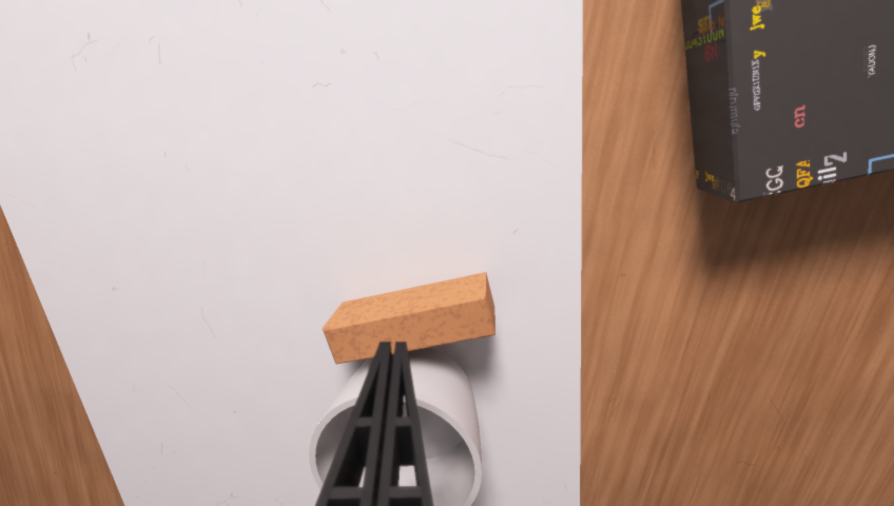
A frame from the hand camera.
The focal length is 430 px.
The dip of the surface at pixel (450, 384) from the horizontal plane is 84 deg.
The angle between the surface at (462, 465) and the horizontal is 84 deg.
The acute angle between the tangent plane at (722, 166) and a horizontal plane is 90 deg.
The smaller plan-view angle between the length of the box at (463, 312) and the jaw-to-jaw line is 15 deg.
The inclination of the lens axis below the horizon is 71 deg.
